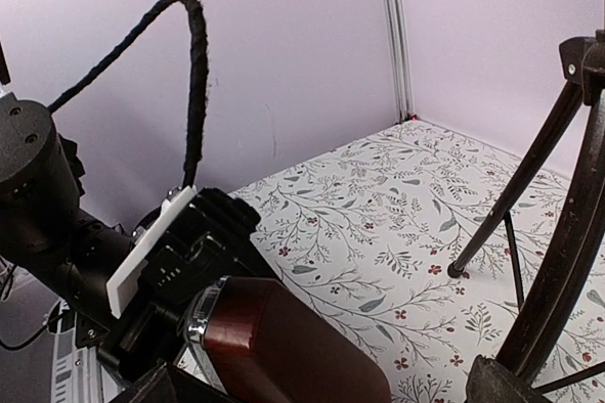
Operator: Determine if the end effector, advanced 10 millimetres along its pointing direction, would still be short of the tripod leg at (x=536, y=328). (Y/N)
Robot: Y
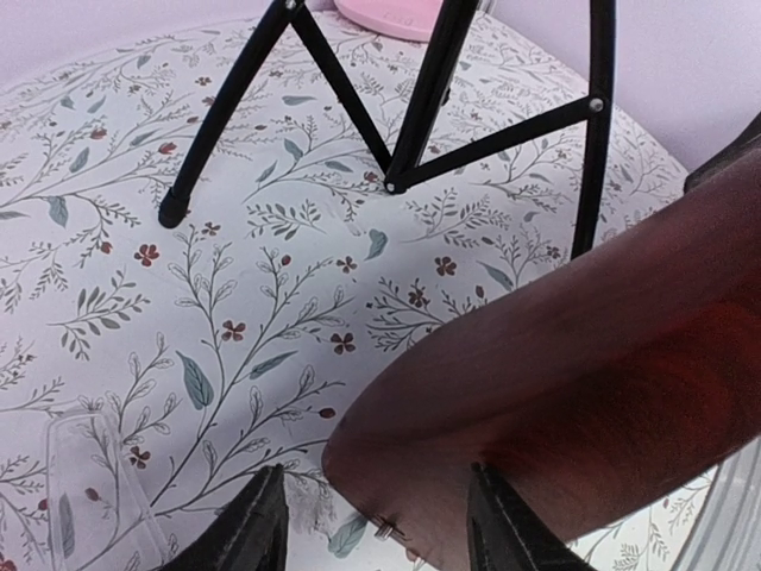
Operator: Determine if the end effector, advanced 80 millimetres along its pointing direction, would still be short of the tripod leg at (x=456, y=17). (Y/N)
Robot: Y
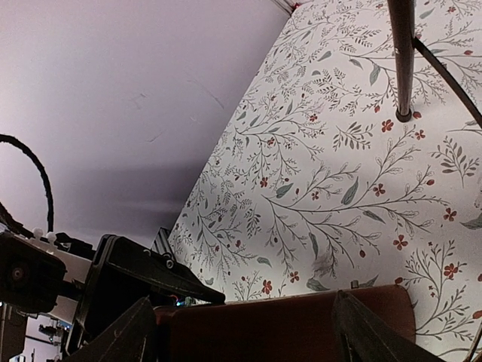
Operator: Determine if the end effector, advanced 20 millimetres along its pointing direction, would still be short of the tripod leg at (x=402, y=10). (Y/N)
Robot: Y
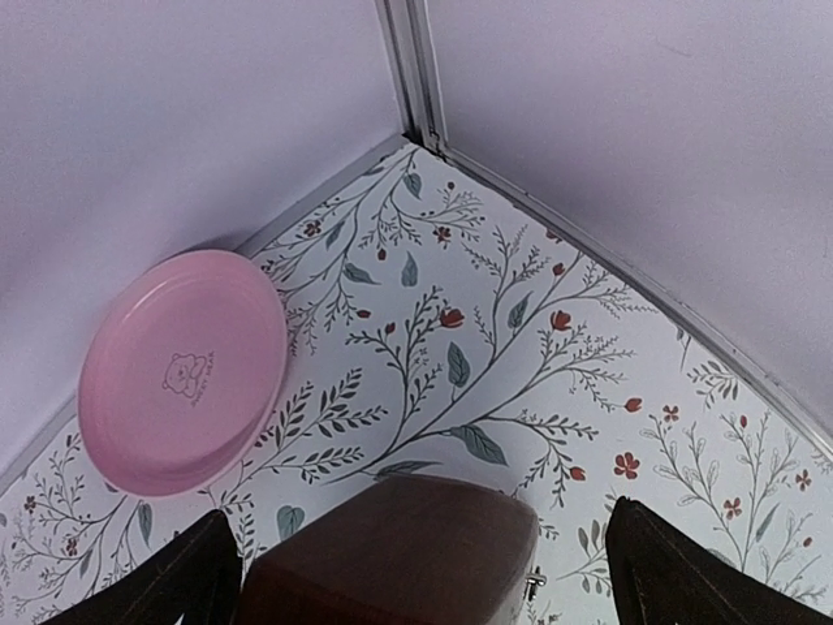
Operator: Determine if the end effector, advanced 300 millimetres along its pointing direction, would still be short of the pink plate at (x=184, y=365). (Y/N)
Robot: N
